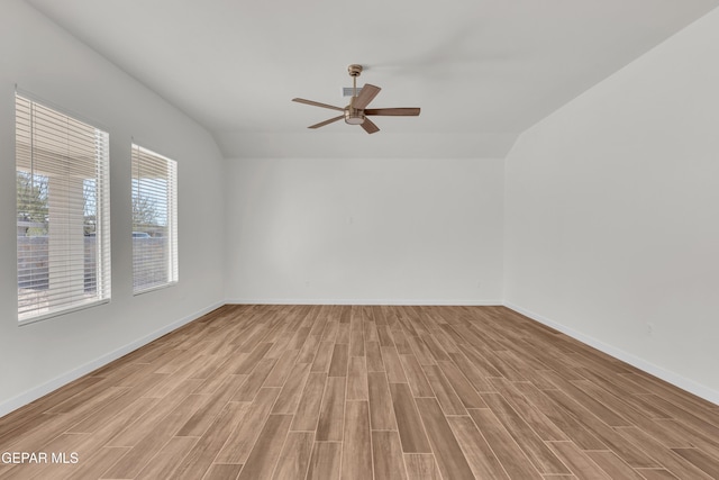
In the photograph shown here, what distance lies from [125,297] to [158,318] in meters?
0.63

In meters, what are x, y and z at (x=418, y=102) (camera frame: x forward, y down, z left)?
(3.57, -1.74, -0.75)

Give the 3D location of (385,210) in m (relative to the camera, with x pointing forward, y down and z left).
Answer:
(5.29, -0.55, -0.50)

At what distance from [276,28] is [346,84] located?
0.98 m

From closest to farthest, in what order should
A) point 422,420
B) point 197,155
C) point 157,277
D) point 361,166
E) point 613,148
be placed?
point 422,420, point 613,148, point 157,277, point 197,155, point 361,166

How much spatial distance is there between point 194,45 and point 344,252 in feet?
11.9

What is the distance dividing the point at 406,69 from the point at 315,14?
1.06 meters

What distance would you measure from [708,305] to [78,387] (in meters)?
5.06

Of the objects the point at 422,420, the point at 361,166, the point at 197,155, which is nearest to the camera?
the point at 422,420

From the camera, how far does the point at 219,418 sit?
1881 millimetres

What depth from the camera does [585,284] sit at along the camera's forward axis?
3.33m

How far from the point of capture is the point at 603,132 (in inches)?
122

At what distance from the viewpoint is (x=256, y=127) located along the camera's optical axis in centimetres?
445

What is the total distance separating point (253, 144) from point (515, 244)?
192 inches

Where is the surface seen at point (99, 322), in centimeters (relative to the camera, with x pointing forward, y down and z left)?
(263, 77, 243)

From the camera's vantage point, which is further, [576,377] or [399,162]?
[399,162]

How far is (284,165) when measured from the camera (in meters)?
5.26

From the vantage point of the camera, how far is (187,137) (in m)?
4.04

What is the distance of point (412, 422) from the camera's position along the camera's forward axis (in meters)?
1.85

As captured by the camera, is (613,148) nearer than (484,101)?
Yes

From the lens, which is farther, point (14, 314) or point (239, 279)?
point (239, 279)

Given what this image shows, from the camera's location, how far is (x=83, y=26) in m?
2.28

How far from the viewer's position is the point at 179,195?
12.8ft
